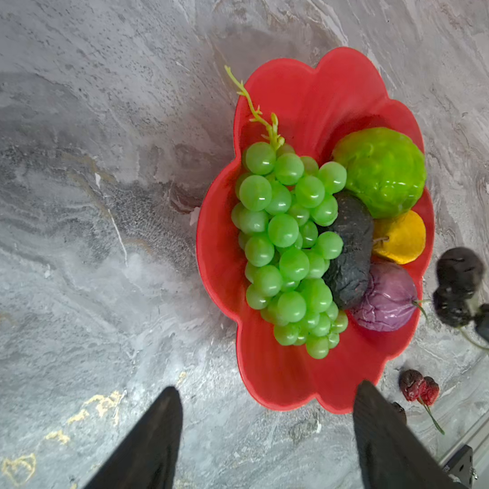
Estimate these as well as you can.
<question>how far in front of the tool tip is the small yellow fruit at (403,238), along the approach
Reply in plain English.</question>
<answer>Only counting the approach direction, the small yellow fruit at (403,238) is forward of the fingertip plane by 16.8 centimetres.</answer>
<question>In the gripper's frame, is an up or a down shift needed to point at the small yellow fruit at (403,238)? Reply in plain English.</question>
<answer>In the gripper frame, pointing straight at the small yellow fruit at (403,238) requires the gripper to move down.</answer>
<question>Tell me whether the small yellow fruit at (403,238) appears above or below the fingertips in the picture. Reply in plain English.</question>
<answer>In the picture, the small yellow fruit at (403,238) is above the fingertips.</answer>
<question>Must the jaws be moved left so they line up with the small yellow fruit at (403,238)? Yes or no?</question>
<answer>No.</answer>
